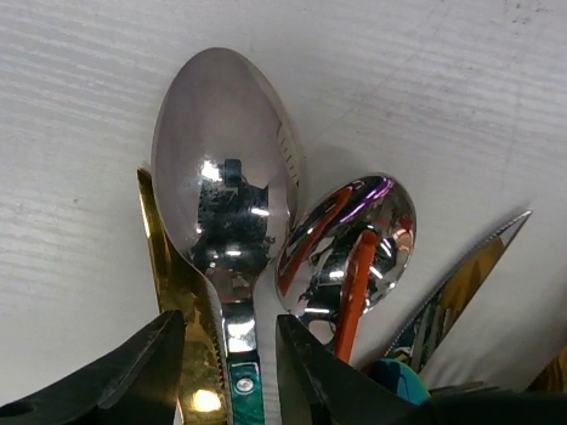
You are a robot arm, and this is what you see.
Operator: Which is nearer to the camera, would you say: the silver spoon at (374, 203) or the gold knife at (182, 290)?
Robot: the silver spoon
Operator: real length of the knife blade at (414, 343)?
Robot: 6.2 cm
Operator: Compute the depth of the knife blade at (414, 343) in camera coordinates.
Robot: 17.4 cm
